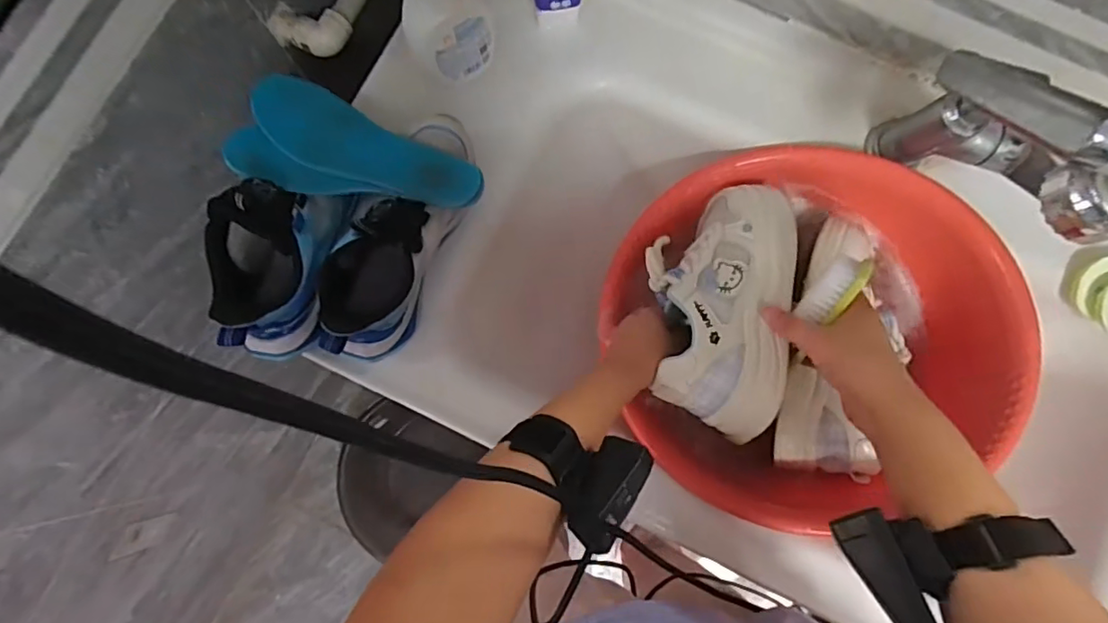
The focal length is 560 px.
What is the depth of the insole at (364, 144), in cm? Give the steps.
Opposite edges: (251, 93), (473, 204)
Real size ≈ 20.8 cm
Size in pixels = √((473 - 251)² + (204 - 93)²) = 248 px
Depth = focal length × real size / size in pixels = 560 × 20.8 / 248 = 47.0 cm
